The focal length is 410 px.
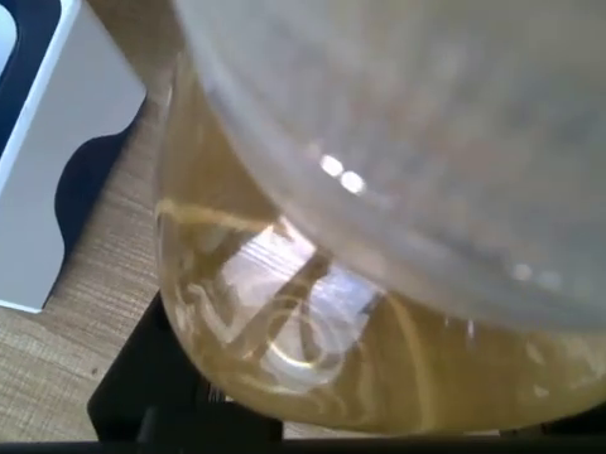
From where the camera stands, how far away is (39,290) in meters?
0.161

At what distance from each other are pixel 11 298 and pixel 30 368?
0.158ft

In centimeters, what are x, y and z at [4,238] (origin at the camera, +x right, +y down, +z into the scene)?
(-9.7, 0.4, 13.4)

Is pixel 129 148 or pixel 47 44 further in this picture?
pixel 129 148

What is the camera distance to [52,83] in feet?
0.433

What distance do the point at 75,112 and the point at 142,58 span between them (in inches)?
2.77

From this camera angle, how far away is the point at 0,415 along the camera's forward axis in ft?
0.567

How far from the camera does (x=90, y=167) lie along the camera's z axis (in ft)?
0.538

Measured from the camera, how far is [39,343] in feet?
0.593

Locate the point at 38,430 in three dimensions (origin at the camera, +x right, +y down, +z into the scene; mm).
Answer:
(-110, 85, 172)

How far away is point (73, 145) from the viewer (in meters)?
0.150

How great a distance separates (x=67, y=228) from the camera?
163 millimetres

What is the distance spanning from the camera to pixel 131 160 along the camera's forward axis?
0.660 feet

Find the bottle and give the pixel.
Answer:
[408,252]

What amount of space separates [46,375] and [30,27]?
0.453 ft

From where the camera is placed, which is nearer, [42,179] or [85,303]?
[42,179]

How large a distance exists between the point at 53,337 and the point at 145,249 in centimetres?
5.4
